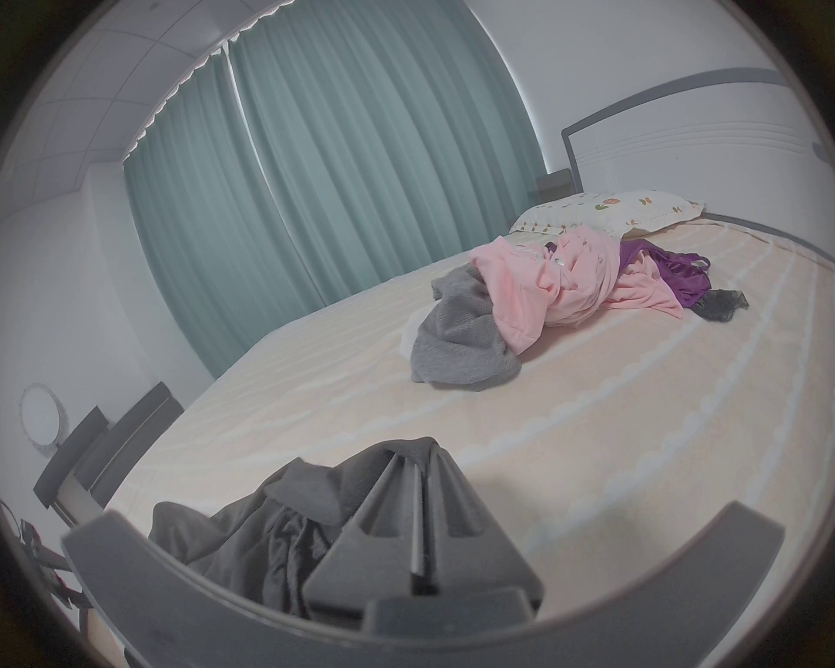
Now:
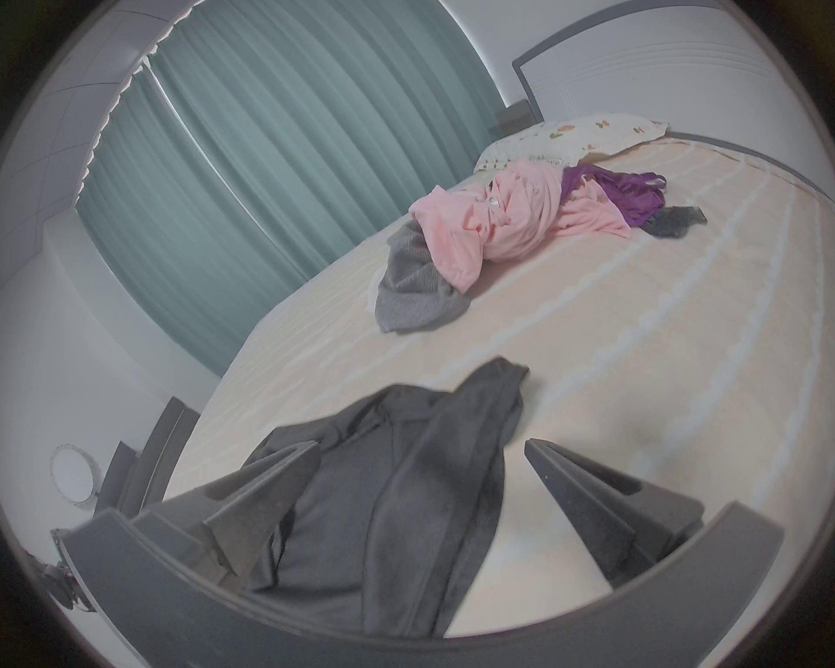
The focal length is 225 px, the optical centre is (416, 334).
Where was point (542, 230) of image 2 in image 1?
[600, 300]
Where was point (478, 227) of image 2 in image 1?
[549, 287]
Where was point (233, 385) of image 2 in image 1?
[226, 392]
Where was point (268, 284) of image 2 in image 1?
[286, 299]
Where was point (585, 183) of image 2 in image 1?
[642, 258]
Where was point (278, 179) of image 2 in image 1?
[320, 200]
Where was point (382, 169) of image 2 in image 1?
[422, 213]
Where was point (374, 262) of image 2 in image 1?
[406, 302]
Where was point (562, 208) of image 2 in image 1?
[619, 280]
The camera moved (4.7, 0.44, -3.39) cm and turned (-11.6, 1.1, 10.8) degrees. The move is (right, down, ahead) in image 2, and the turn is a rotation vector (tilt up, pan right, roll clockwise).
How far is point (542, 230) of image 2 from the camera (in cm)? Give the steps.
Same point in image 1: (600, 300)
Lens distortion: too large to triangulate
Depth by eye: about 24.7 cm
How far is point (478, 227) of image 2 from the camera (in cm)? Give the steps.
Same point in image 1: (549, 287)
Lens distortion: too large to triangulate
Depth by eye: about 22.2 cm
